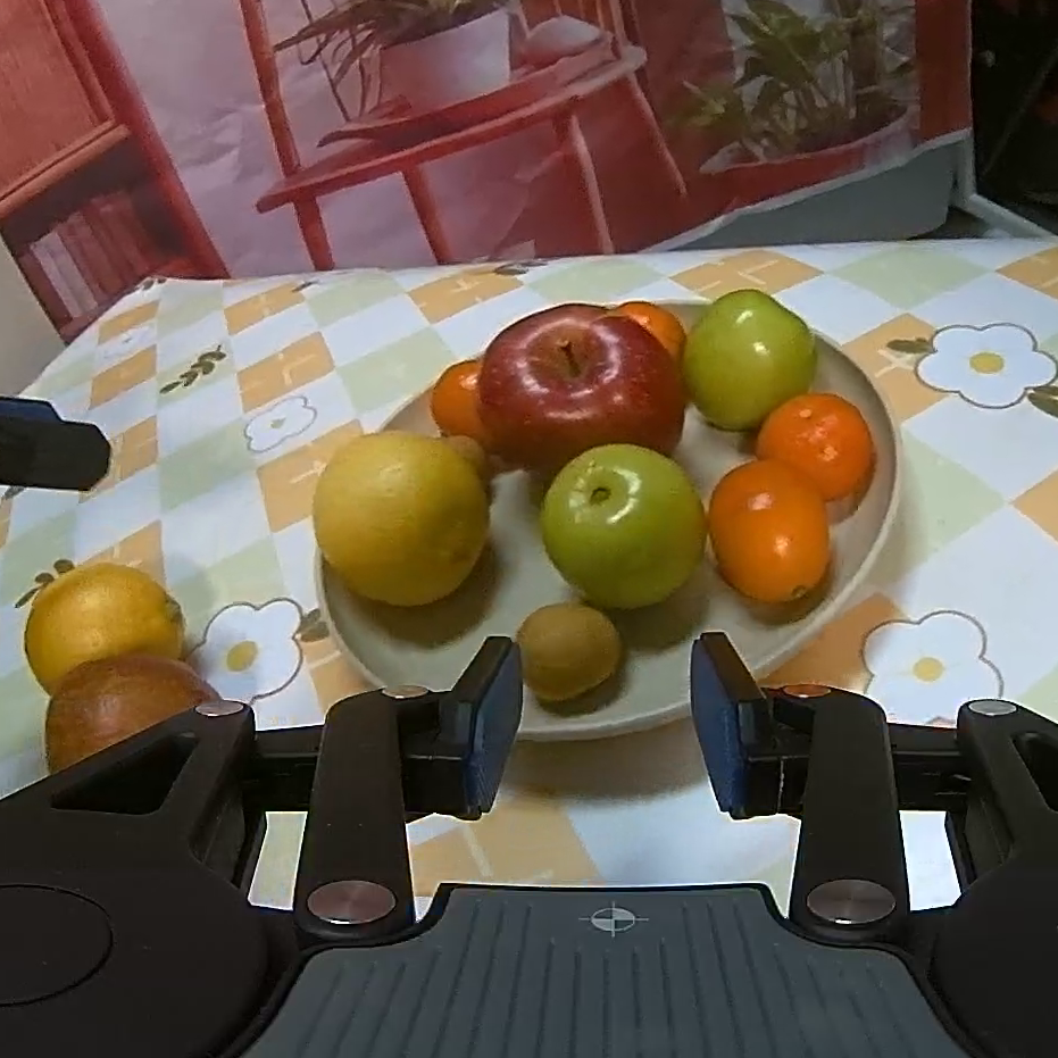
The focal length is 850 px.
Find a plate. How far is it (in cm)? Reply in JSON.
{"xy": [399, 647], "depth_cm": 26.5}
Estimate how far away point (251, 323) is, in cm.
51.6
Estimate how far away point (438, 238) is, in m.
0.943
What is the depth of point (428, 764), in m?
0.092
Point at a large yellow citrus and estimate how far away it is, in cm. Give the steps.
Position in the image: (399, 503)
Opposite edges: (313, 519), (488, 519)
Span in the image = 488 − 313 = 175 px
Real span ≈ 5.7 cm
Depth = focal length × real span / span in the image = 850 × 5.7 / 175 = 27.7 cm
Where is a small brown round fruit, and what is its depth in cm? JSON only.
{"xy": [102, 704], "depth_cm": 20.3}
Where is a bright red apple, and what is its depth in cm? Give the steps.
Position in the image: (569, 381)
Opposite edges: (479, 398), (678, 370)
Span in the image = √((678 − 479)² + (398 − 370)²) = 201 px
Real span ≈ 6.6 cm
Depth = focal length × real span / span in the image = 850 × 6.6 / 201 = 27.9 cm
